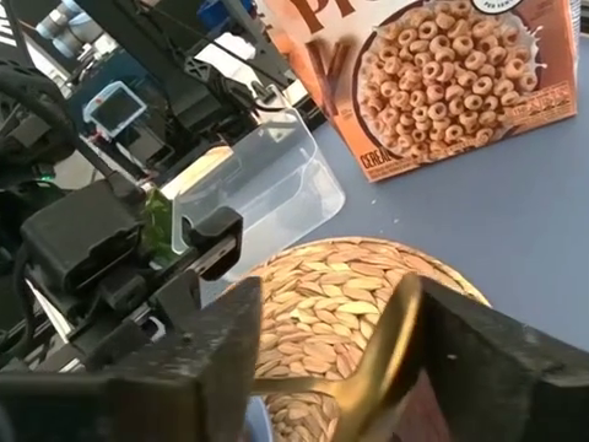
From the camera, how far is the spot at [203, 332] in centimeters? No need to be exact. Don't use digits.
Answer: Seven centimetres.
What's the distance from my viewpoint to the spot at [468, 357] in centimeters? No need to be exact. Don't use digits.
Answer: Eight centimetres.
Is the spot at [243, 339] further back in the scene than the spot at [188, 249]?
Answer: No.
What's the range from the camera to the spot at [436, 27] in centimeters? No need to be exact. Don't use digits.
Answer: Thirty-one centimetres.
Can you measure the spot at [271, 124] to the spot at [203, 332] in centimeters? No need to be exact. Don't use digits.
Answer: Forty-seven centimetres.
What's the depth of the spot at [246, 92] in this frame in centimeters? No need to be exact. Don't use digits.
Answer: Fifty-four centimetres.
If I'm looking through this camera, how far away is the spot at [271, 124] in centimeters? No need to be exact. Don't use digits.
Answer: Fifty-two centimetres.
